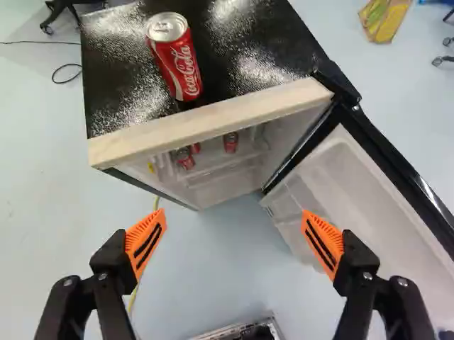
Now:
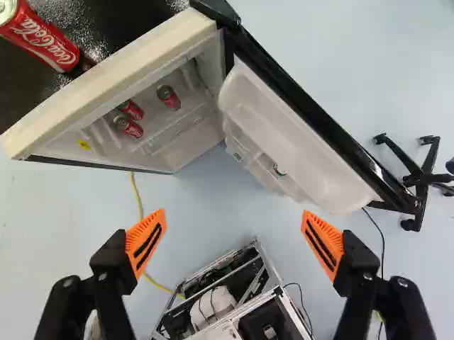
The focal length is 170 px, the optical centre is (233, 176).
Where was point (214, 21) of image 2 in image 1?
[333, 93]
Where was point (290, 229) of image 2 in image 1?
[312, 312]
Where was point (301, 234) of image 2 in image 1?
[323, 323]
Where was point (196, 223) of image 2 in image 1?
[205, 274]
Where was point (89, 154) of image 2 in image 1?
[152, 177]
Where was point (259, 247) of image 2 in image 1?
[274, 328]
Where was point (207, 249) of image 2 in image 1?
[209, 311]
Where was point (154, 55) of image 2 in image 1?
[272, 108]
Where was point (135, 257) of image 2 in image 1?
on the gripper
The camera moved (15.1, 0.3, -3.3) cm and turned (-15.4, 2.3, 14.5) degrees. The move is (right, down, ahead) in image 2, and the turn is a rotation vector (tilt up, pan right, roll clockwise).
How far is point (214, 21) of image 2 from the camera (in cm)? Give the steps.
In image 1: (333, 93)
Lens distortion: small
Without the rotation = (333, 93) rotated by (15.4, -2.3, -14.5) degrees = (310, 1)
Parallax in x = 310 − 214 = 96 px
Pixels from centre = 310 − 233 = 77 px
Depth = (focal length × move right − pixels from centre × move ahead) / parallax = (170 × 15.1 − 77 × (-3.3)) / 96 = (2567 − (-254.1)) / 96 = 2821.1 / 96 = 29.4 cm
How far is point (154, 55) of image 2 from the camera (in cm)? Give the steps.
In image 1: (272, 108)
Lens distortion: small
Without the rotation = (272, 108) rotated by (15.4, -2.3, -14.5) degrees = (243, 40)
Parallax in x = 243 − 154 = 89 px
Pixels from centre = 243 − 233 = 10 px
Depth = (focal length × move right − pixels from centre × move ahead) / parallax = (170 × 15.1 − 10 × (-3.3)) / 89 = (2567 − (-33)) / 89 = 2600 / 89 = 29.2 cm
